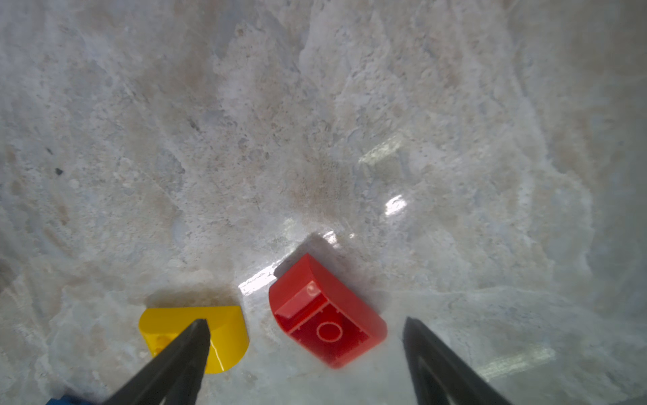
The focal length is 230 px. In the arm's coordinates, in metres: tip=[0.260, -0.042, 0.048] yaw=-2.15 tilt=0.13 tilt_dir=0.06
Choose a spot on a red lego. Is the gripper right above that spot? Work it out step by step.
Red lego: pixel (322, 315)
Spot straight below the gripper: (308, 300)
Gap right in the picture ≈ 0.007 m
Gap up in the picture ≈ -0.011 m
Picture right, in the arm's axes = (cos(yaw), sin(yaw)) = (cos(-2.15), sin(-2.15)) = (-0.547, -0.837)
Picture up, in the arm's axes = (-sin(yaw), cos(yaw)) = (0.837, -0.547)
Move = gap right × picture right + gap up × picture up = 0.007 × (-0.547, -0.837) + (-0.011) × (0.837, -0.547) = (-0.013, 0.000) m
Goal = tip + move = (0.260, -0.042) + (-0.013, 0.000) = (0.247, -0.042) m
Length of the move = √((-0.013)² + 0.000²) = 0.013 m
Lined up (within 0.02 m)? 0.013 < 0.02, so yes
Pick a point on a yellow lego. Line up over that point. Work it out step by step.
Yellow lego: pixel (162, 322)
Spot straight below the gripper: (308, 300)
Gap right in the picture ≈ -0.087 m
Gap up in the picture ≈ -0.031 m
Picture right, in the arm's axes = (cos(yaw), sin(yaw)) = (cos(-2.15), sin(-2.15)) = (-0.547, -0.837)
Picture up, in the arm's axes = (-sin(yaw), cos(yaw)) = (0.837, -0.547)
Move = gap right × picture right + gap up × picture up = -0.087 × (-0.547, -0.837) + (-0.031) × (0.837, -0.547) = (0.022, 0.090) m
Goal = tip + move = (0.260, -0.042) + (0.022, 0.090) = (0.282, 0.048) m
Length of the move = √(0.022² + 0.090²) = 0.093 m
Already lined up (within 0.02 m)? 0.093 ≥ 0.02, so no
